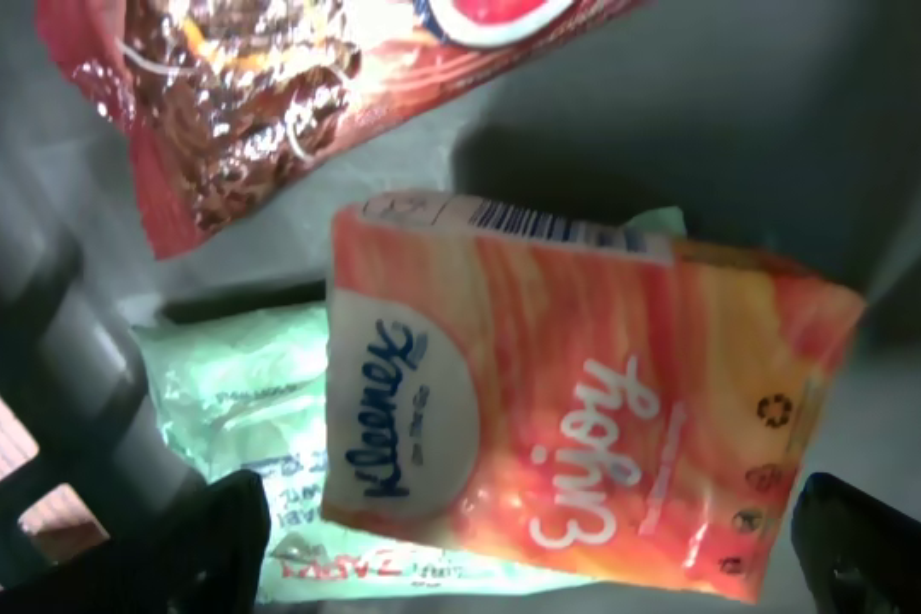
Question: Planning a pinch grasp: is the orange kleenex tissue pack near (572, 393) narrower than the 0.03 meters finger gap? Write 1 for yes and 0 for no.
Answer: 0

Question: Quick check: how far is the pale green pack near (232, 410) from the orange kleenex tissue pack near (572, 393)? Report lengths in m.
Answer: 0.086

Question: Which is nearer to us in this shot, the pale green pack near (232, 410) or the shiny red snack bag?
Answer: shiny red snack bag

